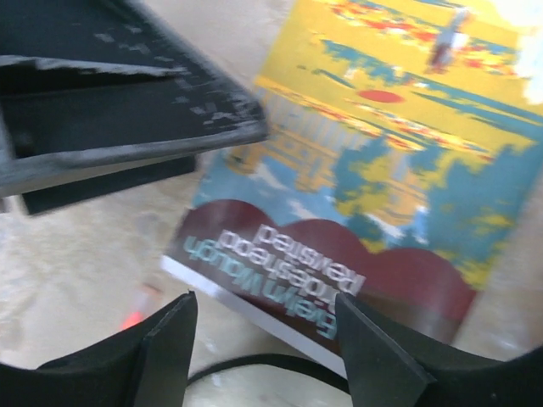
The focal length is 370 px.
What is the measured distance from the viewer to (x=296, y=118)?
0.17 m

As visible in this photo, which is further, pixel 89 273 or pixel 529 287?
pixel 89 273

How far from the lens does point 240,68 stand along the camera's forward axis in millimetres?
208

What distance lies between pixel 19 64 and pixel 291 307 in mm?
125

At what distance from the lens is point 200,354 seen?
0.19m

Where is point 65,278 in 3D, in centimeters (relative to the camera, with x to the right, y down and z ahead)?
(-12.0, 4.4, 21.4)

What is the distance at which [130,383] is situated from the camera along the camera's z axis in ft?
0.23

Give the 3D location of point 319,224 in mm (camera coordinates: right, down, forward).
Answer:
(21, 9, 161)

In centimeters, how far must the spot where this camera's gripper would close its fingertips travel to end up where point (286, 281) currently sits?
1.7

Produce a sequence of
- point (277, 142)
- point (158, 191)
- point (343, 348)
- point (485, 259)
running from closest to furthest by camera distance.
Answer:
point (343, 348)
point (485, 259)
point (277, 142)
point (158, 191)

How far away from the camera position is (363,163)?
0.528 ft

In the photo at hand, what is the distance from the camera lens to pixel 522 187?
14.7 cm

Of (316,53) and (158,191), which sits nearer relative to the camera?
(316,53)

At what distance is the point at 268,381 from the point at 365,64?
0.516ft

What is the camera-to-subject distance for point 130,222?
20.9 cm

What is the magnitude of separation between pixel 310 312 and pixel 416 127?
92mm

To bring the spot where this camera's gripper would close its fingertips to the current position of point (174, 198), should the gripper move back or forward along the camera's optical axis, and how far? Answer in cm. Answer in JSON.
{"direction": "forward", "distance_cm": 5.9}

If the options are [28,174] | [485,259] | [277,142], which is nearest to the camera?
[28,174]

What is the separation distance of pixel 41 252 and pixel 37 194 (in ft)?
0.30

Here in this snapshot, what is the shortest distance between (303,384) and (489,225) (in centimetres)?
11.0

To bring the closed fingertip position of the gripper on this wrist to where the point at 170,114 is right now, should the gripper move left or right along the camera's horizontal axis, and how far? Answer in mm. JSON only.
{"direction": "left", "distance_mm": 28}

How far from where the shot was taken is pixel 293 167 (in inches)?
6.58

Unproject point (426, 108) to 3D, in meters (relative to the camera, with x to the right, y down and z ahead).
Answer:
(0.067, -0.041, 0.159)

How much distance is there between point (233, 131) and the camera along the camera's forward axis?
0.12m

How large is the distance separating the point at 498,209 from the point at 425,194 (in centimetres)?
2.9

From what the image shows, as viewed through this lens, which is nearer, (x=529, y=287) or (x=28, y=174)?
(x=28, y=174)

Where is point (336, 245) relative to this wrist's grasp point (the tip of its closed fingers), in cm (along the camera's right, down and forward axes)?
(3.0, -2.0, 1.2)
